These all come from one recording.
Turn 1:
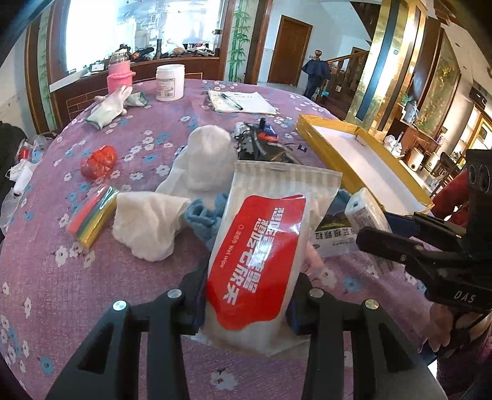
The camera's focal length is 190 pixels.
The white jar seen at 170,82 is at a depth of forty-one centimetres.
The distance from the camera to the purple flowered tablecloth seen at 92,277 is fourteen centimetres.
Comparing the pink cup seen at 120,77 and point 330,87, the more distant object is point 330,87.
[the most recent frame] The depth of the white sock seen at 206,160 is seventeen centimetres.
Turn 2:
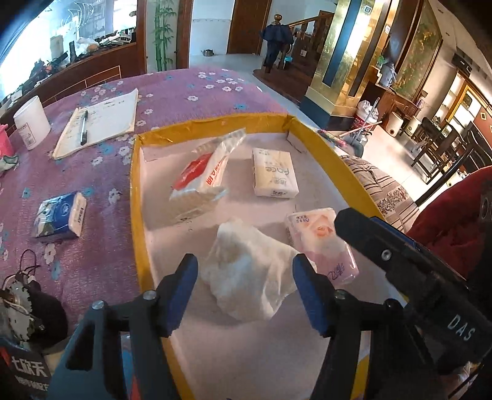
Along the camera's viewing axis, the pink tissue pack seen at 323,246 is sixteen centimetres out.
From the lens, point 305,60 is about two hundred thirty-four centimetres away.
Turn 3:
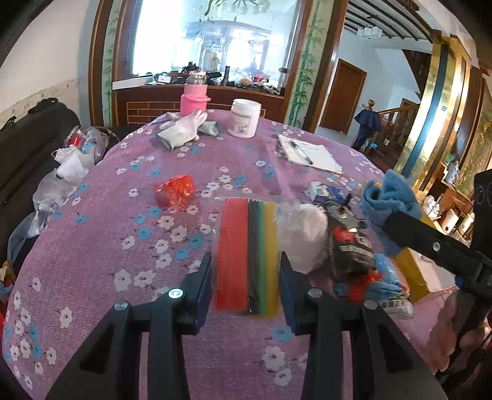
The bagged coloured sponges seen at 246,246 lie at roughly twelve centimetres from the camera.
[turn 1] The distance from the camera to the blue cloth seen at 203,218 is fifteen centimetres.
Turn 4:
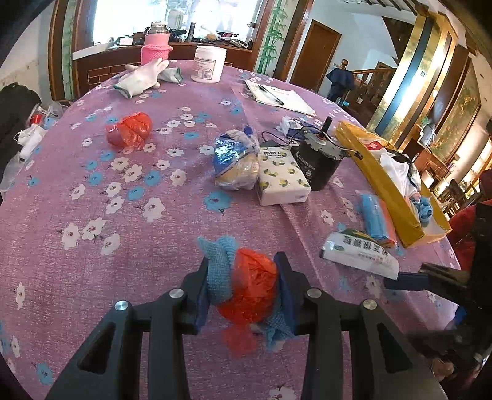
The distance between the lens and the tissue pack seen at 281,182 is nineteen centimetres.
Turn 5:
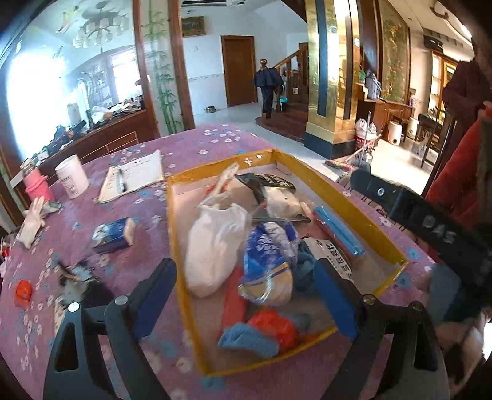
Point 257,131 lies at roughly two hundred eighty centimetres from the camera.
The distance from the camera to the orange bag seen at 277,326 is thirteen centimetres.
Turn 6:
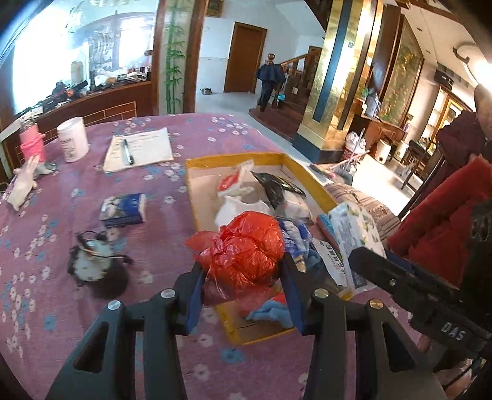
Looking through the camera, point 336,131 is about one hundred eighty-nine centimetres away.
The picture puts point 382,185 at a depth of two hundred twenty centimetres.
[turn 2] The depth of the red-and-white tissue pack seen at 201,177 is fifteen centimetres.
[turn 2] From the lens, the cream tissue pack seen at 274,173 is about twenty-one centimetres away.
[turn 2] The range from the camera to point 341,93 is one hundred forty-seven centimetres.
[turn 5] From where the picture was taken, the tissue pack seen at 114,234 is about twenty-four centimetres away.
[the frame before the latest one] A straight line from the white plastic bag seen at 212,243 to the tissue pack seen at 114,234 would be eighteen centimetres long.
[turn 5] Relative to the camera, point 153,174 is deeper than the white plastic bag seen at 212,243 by twenty-two centimetres.
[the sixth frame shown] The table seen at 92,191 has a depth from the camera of twenty-nine centimetres.
